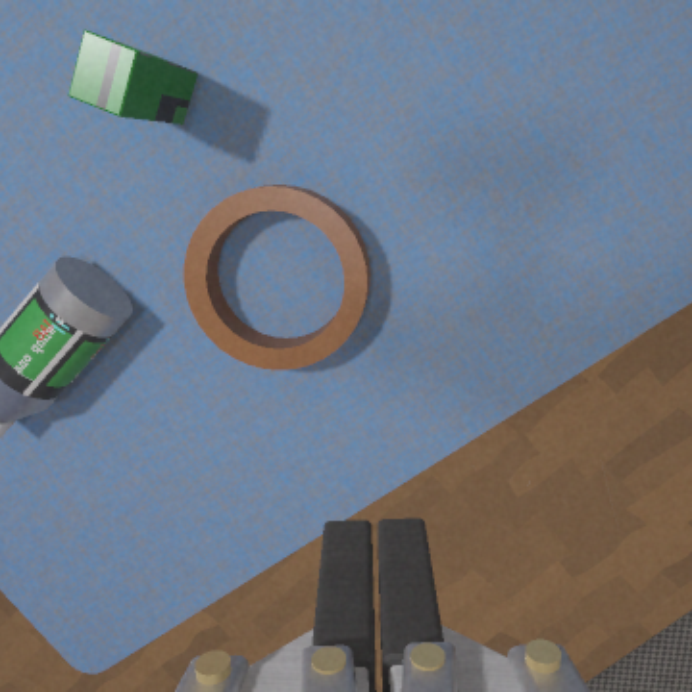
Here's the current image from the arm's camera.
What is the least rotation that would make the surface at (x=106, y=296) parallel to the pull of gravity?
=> ~0°
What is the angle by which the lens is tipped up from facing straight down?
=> ~16°
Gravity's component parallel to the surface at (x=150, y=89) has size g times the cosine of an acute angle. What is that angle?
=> ~0°
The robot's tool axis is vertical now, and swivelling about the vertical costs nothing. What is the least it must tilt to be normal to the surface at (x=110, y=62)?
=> ~0°
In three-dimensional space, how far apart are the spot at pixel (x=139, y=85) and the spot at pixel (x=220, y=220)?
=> ~8 centimeters
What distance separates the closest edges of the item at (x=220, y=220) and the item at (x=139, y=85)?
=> ~5 centimeters
